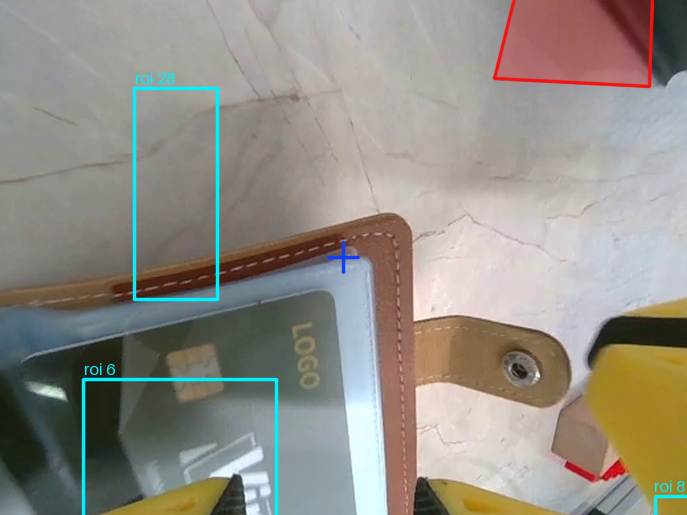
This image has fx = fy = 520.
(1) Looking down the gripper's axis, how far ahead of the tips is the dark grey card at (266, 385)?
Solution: 0.016m
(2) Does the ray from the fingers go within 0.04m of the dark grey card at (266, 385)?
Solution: Yes
